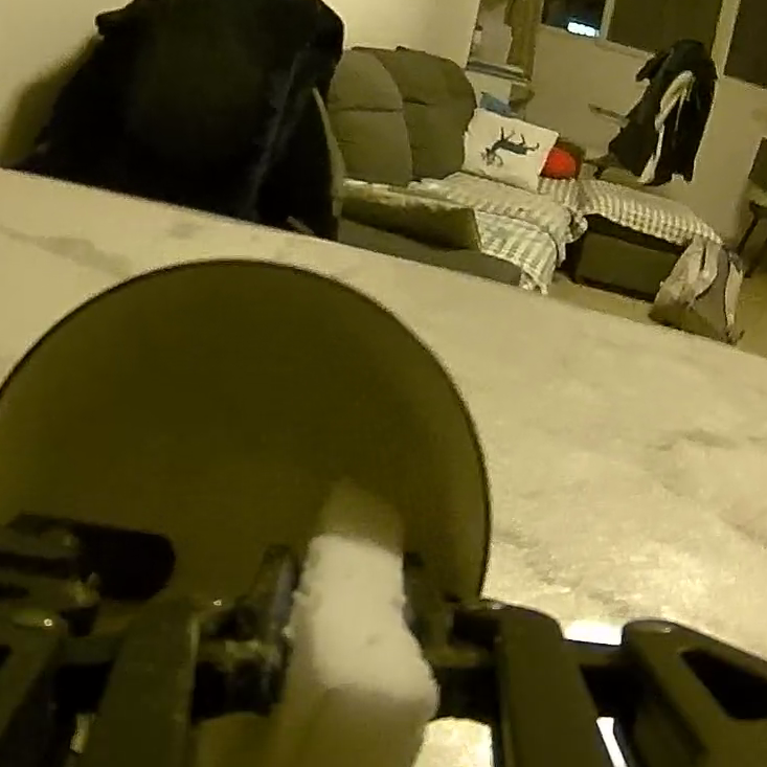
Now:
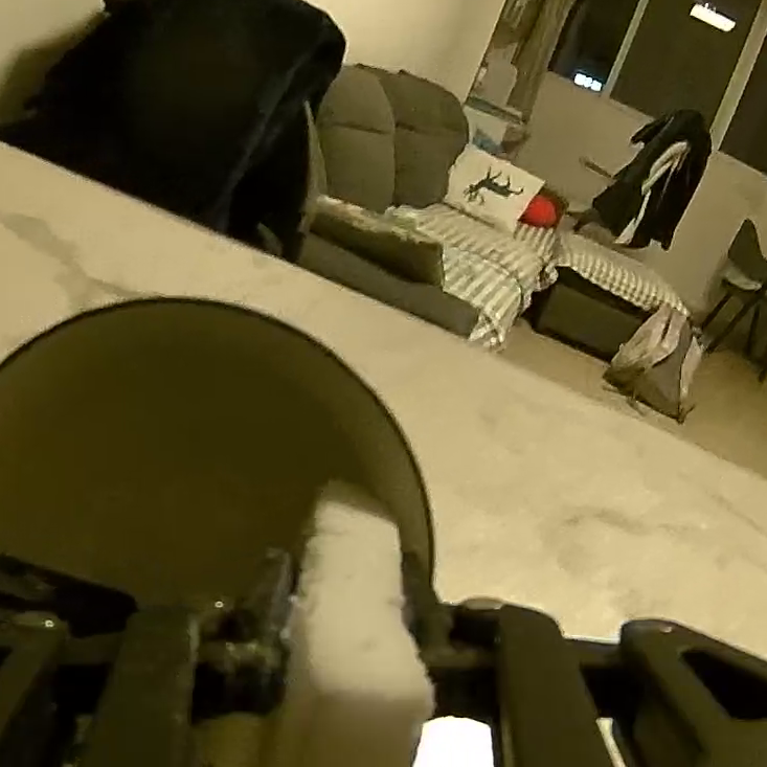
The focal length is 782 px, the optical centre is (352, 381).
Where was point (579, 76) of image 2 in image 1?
[572, 25]
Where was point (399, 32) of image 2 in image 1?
[389, 10]
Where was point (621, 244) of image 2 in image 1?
[643, 183]
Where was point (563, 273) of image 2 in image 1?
[592, 221]
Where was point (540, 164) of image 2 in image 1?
[550, 117]
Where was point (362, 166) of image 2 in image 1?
[379, 146]
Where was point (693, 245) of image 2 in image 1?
[714, 173]
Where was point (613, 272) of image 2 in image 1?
[641, 212]
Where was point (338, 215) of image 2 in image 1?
[365, 196]
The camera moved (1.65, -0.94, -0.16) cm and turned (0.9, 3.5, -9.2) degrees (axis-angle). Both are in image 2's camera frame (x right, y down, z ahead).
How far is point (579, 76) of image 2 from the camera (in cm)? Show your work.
Same point in image 1: (572, 25)
Lens distortion: too large to triangulate
Estimated depth ≈ 414.9 cm
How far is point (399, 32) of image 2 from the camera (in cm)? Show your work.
Same point in image 1: (389, 10)
Lens distortion: too large to triangulate
Estimated depth ≈ 272.0 cm
